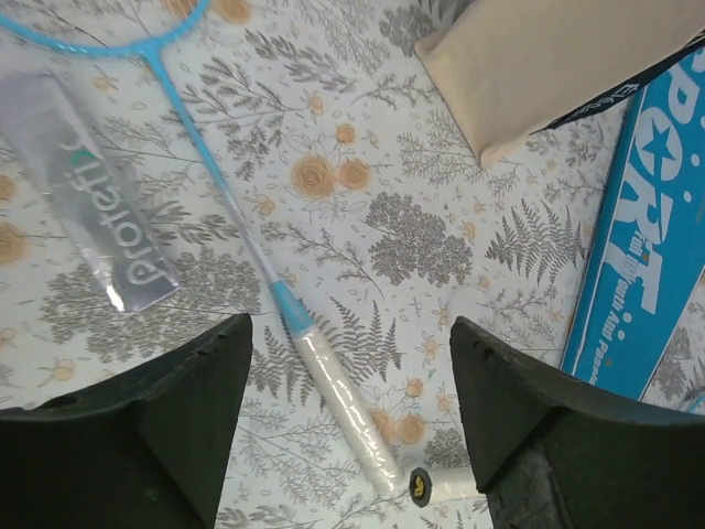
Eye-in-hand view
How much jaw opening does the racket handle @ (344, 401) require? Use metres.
roughly 0.027 metres
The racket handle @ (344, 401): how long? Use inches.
Estimated 6.3 inches.
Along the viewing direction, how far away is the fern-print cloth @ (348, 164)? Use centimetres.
About 40.4 centimetres from the camera.
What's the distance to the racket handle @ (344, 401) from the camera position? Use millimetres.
Looks like 362 millimetres.
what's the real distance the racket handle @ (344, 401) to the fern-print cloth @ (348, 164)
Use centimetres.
roughly 21.4 centimetres
